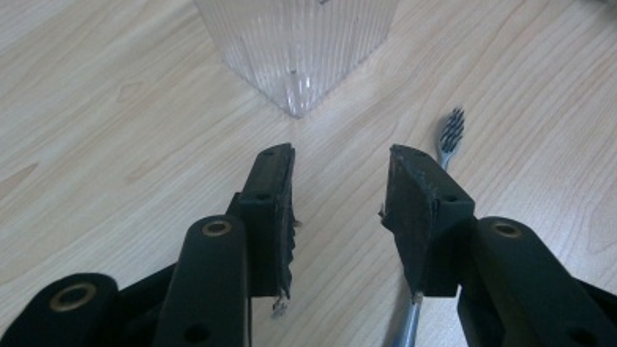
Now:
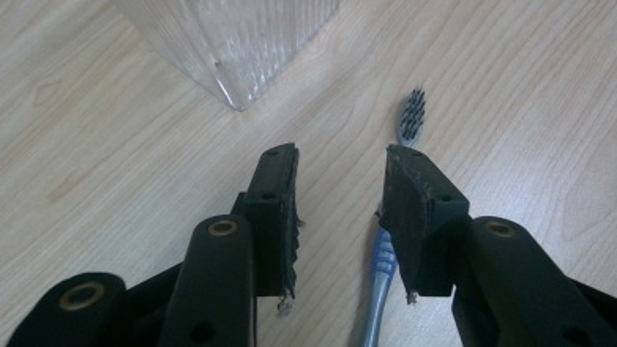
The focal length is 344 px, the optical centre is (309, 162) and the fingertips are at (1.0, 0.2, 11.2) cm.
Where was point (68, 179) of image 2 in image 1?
[143, 165]
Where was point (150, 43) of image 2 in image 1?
[222, 55]
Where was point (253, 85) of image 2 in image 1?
[311, 97]
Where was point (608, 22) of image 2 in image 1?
out of view
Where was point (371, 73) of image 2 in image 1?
[414, 94]
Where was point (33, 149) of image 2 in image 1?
[114, 137]
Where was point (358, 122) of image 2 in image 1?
[402, 135]
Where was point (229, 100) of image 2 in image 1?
[291, 107]
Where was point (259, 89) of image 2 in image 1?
[315, 100]
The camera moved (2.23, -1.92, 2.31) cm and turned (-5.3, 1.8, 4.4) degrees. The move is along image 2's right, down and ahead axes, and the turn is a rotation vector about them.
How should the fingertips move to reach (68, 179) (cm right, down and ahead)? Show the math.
In image 1: (143, 165)
Lens distortion: small
With the camera's turn undone = (143, 165) rotated by (5.3, -1.8, -4.4) degrees = (129, 146)
Shift in x = 129 - 68 = 61 px
Pixels from centre = 129 - 309 = -180 px
Depth = (focal length * move right - pixels from centre * move ahead) / shift = (344 * 2.23 - (-180) * 2.31) / 61 = (767.12 - (-415.8)) / 61 = 1182.92 / 61 = 19.4 cm
Right of the camera ≈ -13.8 cm
Down from the camera ≈ 0.9 cm
Offset = (right, down, depth) - fingertips = (-13.8, 0.9, 19.4) - (1.0, 0.2, 11.2) = (-14.8, 0.7, 8.2) cm
Between the fingers? no
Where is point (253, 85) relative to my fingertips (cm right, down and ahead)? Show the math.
In image 1: (311, 97)
Lens distortion: small
With the camera's turn undone = (311, 97) rotated by (5.3, -1.8, -4.4) degrees = (294, 64)
Shift in x = 294 - 253 = 41 px
Pixels from centre = 294 - 309 = -15 px
Depth = (focal length * move right - pixels from centre * move ahead) / shift = (344 * 2.23 - (-15) * 2.31) / 41 = (767.12 - (-34.65)) / 41 = 801.77 / 41 = 19.6 cm
Right of the camera = (x - centre x) * depth / focal length = (253 - 309) * 19.6 / 344 = -3.2 cm
Down from the camera = (y - centre y) * depth / focal length = (85 - 162) * 19.6 / 344 = -4.4 cm
Offset = (right, down, depth) - fingertips = (-3.2, -4.4, 19.6) - (1.0, 0.2, 11.2) = (-4.2, -4.6, 8.4) cm
Between the fingers? no
